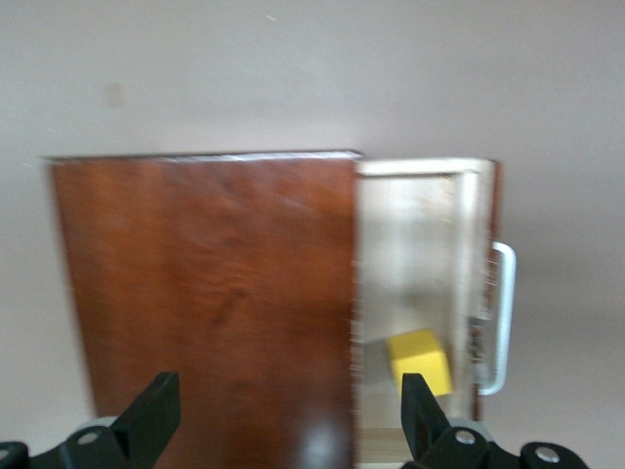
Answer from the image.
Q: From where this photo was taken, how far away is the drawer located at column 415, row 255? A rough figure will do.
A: 47cm
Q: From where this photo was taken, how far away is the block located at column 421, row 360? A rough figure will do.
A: 39cm
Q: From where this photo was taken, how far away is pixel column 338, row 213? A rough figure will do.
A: 30cm
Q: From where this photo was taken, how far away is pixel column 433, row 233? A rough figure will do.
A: 46cm
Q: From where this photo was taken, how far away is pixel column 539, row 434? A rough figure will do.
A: 57cm
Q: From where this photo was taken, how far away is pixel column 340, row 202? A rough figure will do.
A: 30cm
